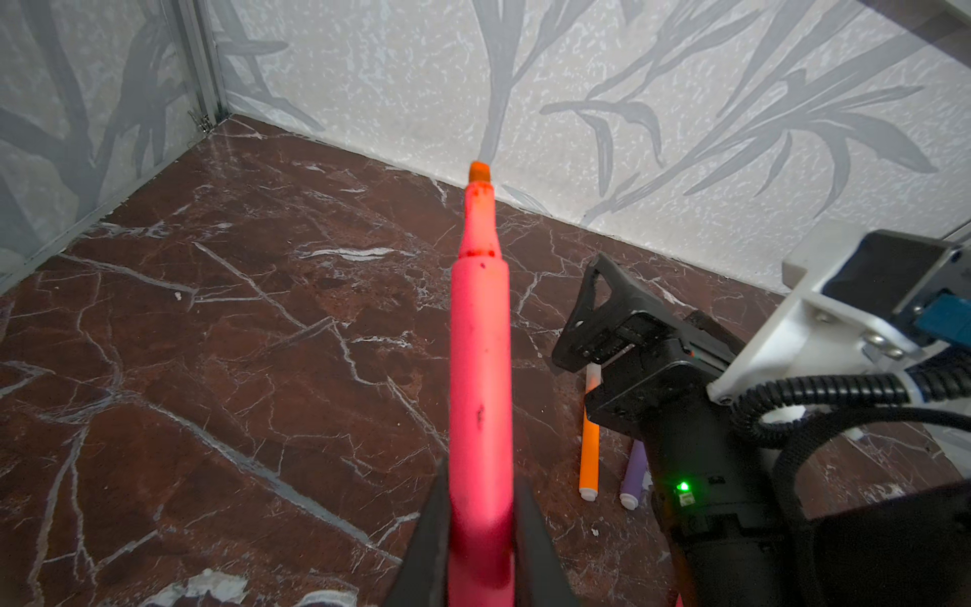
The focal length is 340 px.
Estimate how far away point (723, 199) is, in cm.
57.0
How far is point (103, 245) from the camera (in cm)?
30.0
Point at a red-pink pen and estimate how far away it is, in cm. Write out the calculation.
Position in the image: (480, 407)
Opposite edges: (450, 384), (510, 384)
Size in pixels = 510 - 450 = 60 px
Actual size ~ 1.4 cm
Distance = focal length * actual size / size in pixels = 340 * 1.4 / 60 = 7.9 cm
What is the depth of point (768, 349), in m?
0.149
